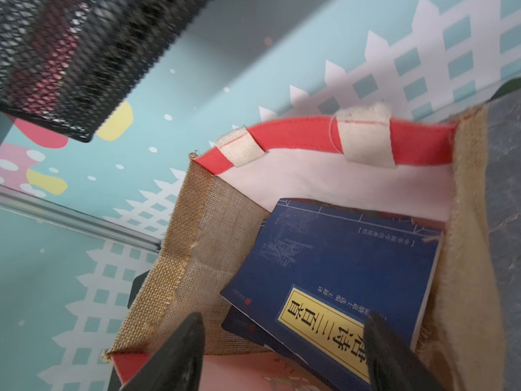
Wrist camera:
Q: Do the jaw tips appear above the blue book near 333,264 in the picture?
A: No.
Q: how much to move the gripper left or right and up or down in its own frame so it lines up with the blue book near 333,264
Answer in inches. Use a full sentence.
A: It's 1.8 inches right and 3.0 inches down in the gripper's frame.
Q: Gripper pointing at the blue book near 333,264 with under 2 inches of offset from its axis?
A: No
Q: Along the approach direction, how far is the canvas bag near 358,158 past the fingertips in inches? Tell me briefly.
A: Roughly 4.1 inches.
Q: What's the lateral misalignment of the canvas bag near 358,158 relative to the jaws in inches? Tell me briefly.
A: That's 2.0 inches right.
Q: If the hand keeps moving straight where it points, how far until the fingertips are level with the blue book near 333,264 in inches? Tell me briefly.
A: About 4.8 inches.
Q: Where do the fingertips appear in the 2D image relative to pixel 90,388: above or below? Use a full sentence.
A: In the 2D image, the fingertips are above pixel 90,388.
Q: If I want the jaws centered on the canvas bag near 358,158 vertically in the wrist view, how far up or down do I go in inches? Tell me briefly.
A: 1.1 inches up in the tool frame.
